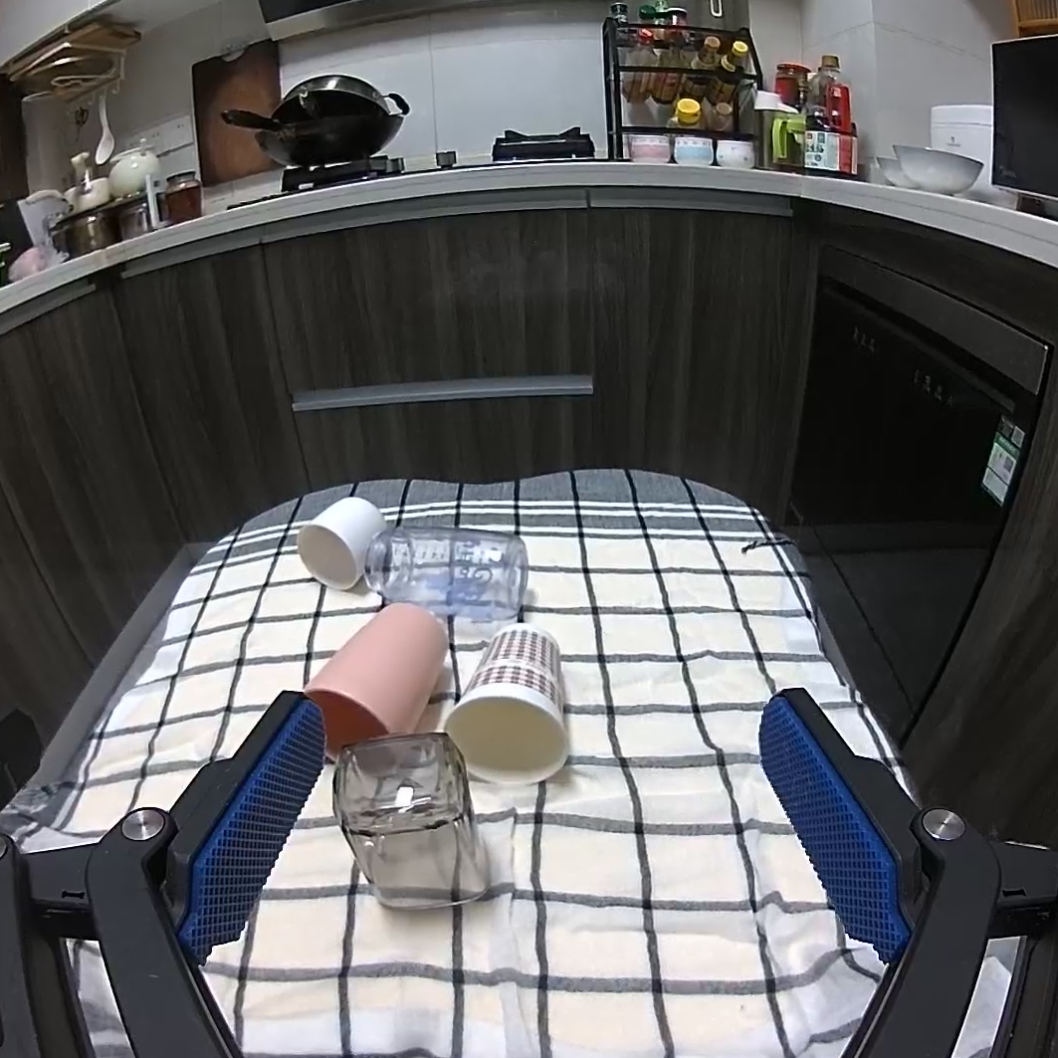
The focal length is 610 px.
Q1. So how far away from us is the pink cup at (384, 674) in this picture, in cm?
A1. About 35.4 centimeters

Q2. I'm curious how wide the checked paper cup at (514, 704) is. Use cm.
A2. About 6.6 centimeters

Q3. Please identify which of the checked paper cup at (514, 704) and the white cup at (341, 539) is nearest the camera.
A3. The checked paper cup

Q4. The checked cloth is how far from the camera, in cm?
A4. About 28.5 centimeters

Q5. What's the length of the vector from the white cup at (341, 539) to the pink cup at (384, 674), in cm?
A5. About 17.3 centimeters

